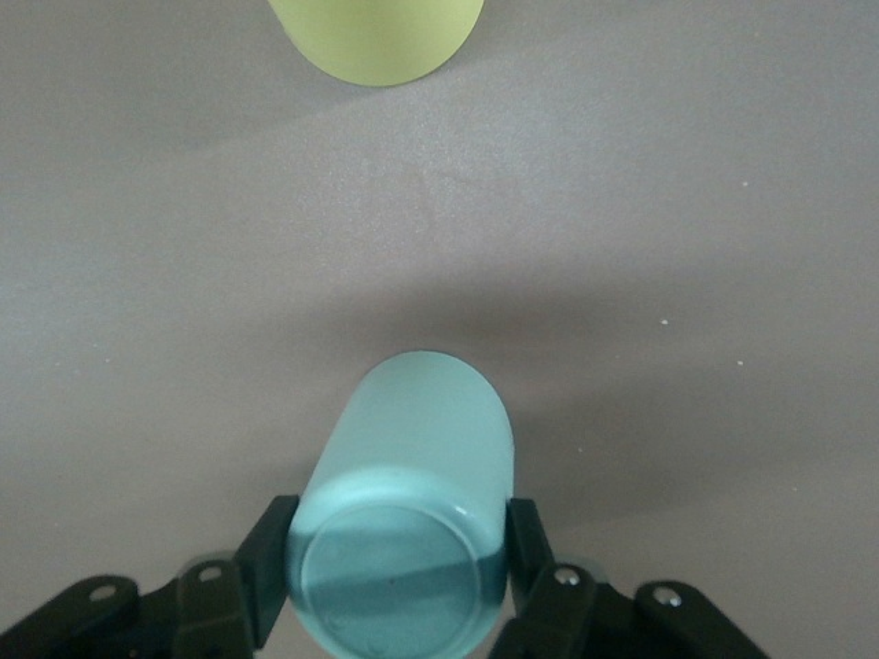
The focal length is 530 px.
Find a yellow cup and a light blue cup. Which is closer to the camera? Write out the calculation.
Yellow cup: at (367, 41), depth ≈ 15.7 cm
Light blue cup: at (398, 566), depth ≈ 12.4 cm
Comparison: 12.4 < 15.7
Closer: light blue cup
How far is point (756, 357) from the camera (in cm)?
19.3
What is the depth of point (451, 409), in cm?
16.3
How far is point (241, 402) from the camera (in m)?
0.211
